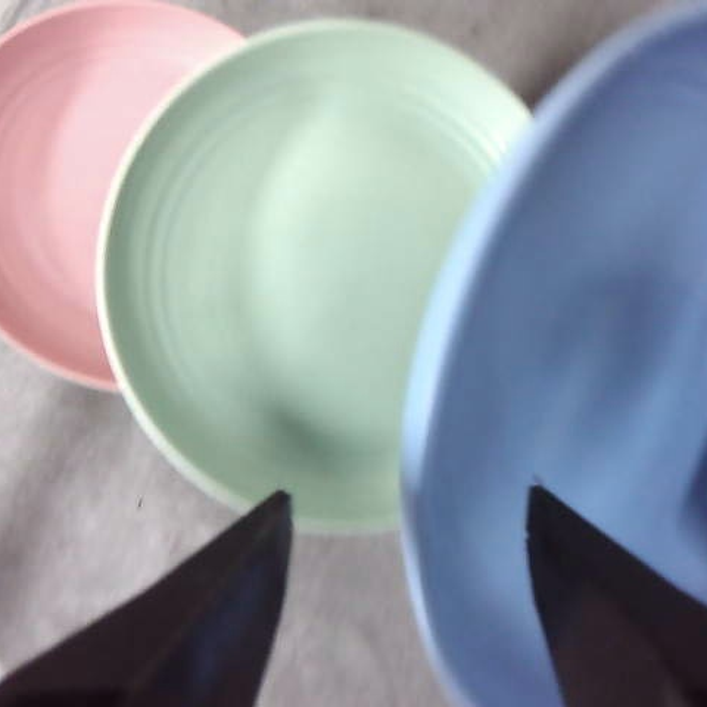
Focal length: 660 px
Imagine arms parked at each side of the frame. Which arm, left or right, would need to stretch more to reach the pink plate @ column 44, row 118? right
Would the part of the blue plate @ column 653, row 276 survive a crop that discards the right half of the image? no
